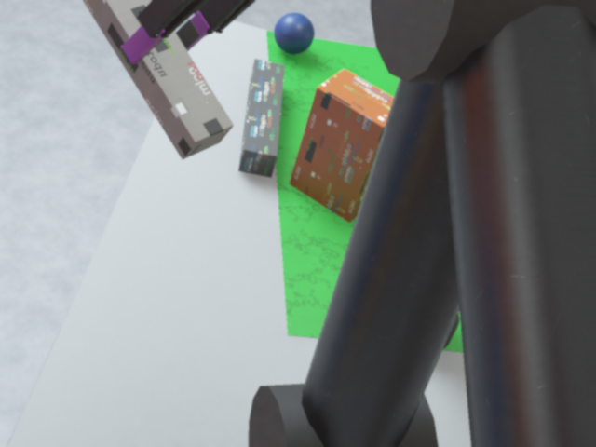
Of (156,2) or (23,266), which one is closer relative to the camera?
(156,2)

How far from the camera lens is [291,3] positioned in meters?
3.332

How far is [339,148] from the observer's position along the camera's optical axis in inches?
45.83

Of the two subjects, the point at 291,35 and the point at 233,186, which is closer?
the point at 233,186

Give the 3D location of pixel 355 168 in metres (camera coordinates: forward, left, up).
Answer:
(1.165, -0.067, 0.065)

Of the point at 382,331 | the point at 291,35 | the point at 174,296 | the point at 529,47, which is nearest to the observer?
the point at 529,47

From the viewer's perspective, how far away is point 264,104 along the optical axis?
128.7 cm

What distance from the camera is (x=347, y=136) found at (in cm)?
114.8

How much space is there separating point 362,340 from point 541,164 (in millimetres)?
223

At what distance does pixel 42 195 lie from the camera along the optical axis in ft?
7.957

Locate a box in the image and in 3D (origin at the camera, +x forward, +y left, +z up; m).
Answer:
(262, 119), at (1.263, 0.045, 0.131)

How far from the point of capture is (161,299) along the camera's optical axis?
3.478 ft

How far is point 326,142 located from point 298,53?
307mm

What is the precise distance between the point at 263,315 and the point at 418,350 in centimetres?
45.1

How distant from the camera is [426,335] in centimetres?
63.3

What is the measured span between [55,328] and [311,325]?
3.931 feet

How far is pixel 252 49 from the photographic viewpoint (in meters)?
1.438

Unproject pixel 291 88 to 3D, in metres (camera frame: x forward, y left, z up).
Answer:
(1.388, 0.010, 0.187)
